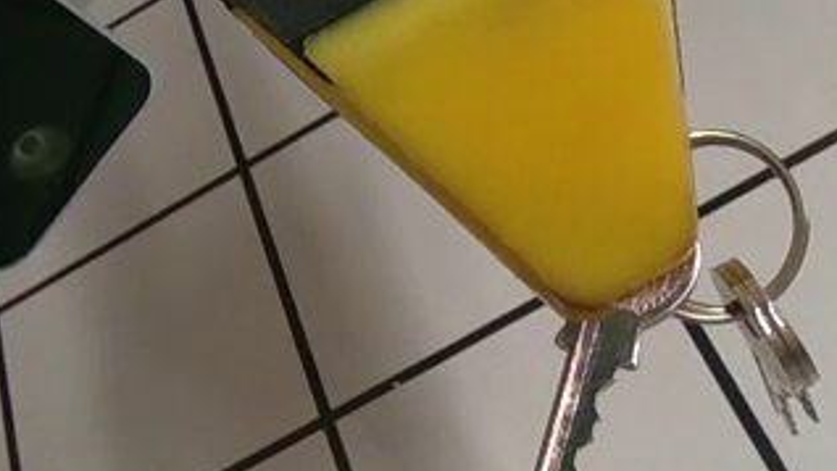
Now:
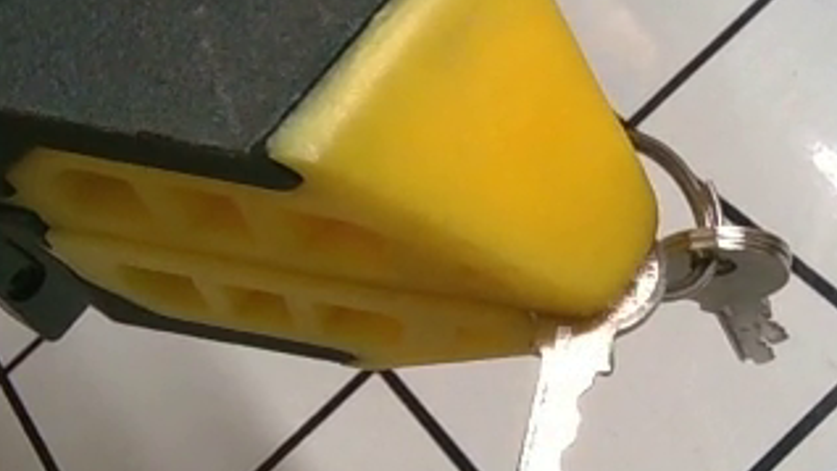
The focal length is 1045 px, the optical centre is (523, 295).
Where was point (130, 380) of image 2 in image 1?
[375, 200]
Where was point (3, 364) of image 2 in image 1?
[247, 156]
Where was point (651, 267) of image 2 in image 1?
moved
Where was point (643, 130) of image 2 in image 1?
out of view
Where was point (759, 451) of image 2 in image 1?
out of view
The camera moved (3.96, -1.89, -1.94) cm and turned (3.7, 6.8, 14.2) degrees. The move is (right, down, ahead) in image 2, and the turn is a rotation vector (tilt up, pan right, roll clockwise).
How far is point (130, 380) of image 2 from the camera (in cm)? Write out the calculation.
Same point in image 1: (375, 200)
Lens distortion: small
Without the rotation = (375, 200) rotated by (-3.7, -6.8, -14.2) degrees = (236, 321)
Shift in x = 236 - 130 = 106 px
Pixels from centre = 236 - 523 = -287 px
Depth = (focal length * move right - pixels from centre * move ahead) / shift = (1045 * 3.96 - (-287) * (-1.94)) / 106 = (4138.2 - 556.78) / 106 = 3581.42 / 106 = 33.8 cm
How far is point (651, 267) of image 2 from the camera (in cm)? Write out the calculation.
Same point in image 1: it moved, so can't triangulate
Depth by eye: about 11.4 cm
